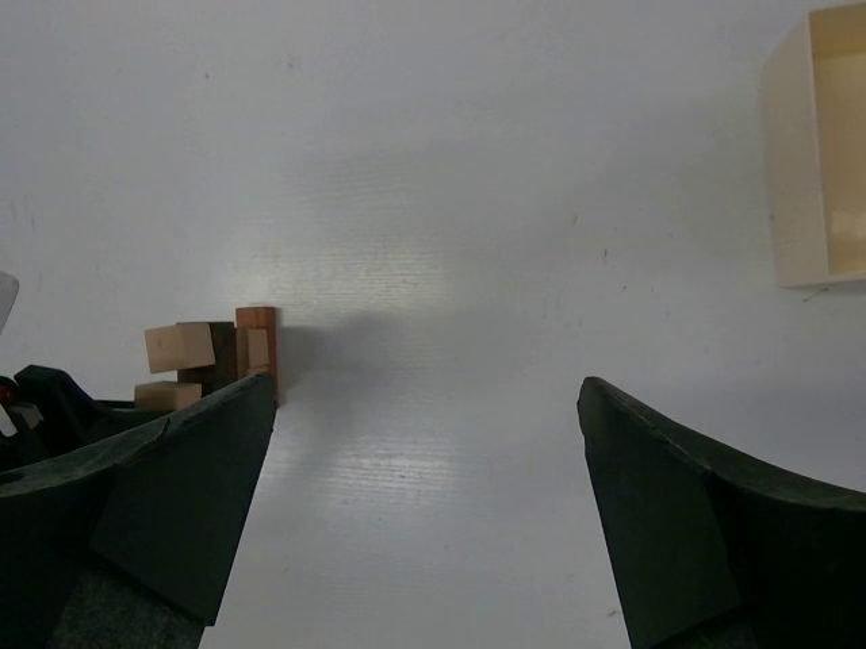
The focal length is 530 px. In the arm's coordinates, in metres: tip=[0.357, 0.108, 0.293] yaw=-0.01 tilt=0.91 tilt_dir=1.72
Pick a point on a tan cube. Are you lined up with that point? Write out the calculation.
Tan cube: at (181, 345)
Where the gripper would land if lowered straight down: (512, 350)
Error right in the picture ≈ -0.204 m
Error up in the picture ≈ 0.006 m
Picture right, in the arm's axes = (cos(yaw), sin(yaw)) = (cos(-0.01), sin(-0.01)) = (1.000, -0.010)
Picture up, in the arm's axes = (-sin(yaw), cos(yaw)) = (0.010, 1.000)
Move = error right × picture right + error up × picture up = -0.204 × (1.000, -0.010) + 0.006 × (0.010, 1.000) = (-0.204, 0.008) m
Target = tip + move = (0.357, 0.108) + (-0.204, 0.008) = (0.153, 0.116) m
Length of the move = √((-0.204)² + 0.008²) = 0.204 m
Lined up (within 0.02 m)? 0.204 ≥ 0.02, so no
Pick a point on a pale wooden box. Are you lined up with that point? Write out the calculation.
Pale wooden box: at (816, 125)
Where the gripper would land if lowered straight down: (512, 350)
Error right in the picture ≈ 0.194 m
Error up in the picture ≈ 0.142 m
Picture right, in the arm's axes = (cos(yaw), sin(yaw)) = (cos(-0.01), sin(-0.01)) = (1.000, -0.010)
Picture up, in the arm's axes = (-sin(yaw), cos(yaw)) = (0.010, 1.000)
Move = error right × picture right + error up × picture up = 0.194 × (1.000, -0.010) + 0.142 × (0.010, 1.000) = (0.195, 0.140) m
Target = tip + move = (0.357, 0.108) + (0.195, 0.140) = (0.552, 0.248) m
Length of the move = √(0.195² + 0.140²) = 0.240 m
Lined up (within 0.02 m)? 0.240 ≥ 0.02, so no
